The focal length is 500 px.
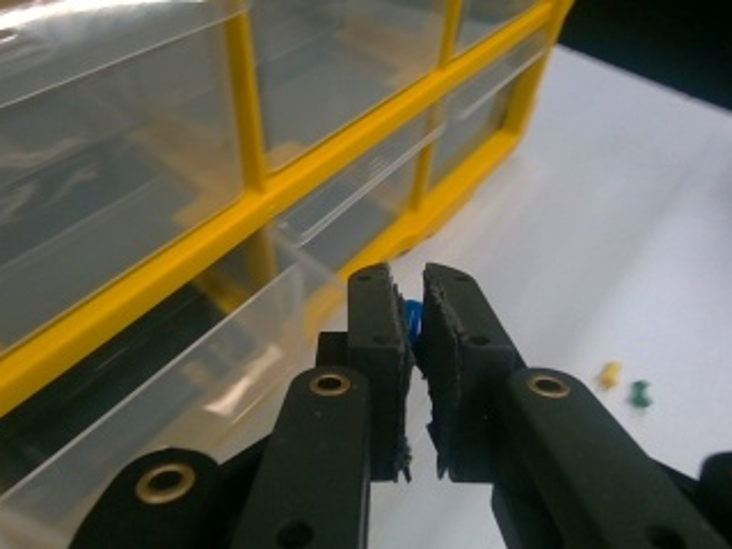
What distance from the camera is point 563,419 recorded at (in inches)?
2.56

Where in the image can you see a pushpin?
(412, 312)

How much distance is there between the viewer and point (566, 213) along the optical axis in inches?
14.16

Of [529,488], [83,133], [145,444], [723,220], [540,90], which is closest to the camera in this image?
[529,488]

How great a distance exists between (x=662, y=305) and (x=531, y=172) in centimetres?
13.7

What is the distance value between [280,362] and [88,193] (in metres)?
0.117

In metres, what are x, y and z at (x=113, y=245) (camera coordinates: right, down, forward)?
(-0.072, -0.008, 0.141)

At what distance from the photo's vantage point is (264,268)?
0.201m

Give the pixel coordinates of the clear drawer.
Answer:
[186, 376]

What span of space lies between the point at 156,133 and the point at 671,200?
14.95 inches

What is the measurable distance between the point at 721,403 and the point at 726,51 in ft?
1.252

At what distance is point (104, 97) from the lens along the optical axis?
4.55 inches

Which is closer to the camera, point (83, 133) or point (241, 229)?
point (83, 133)

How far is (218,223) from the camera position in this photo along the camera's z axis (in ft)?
0.549

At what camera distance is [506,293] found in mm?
308

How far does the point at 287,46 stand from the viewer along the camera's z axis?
0.497 ft

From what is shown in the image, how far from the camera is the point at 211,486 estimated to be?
57 millimetres

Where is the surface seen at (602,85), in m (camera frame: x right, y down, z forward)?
(0.231, -0.184, 0.482)

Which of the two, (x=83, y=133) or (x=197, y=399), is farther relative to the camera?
(x=197, y=399)
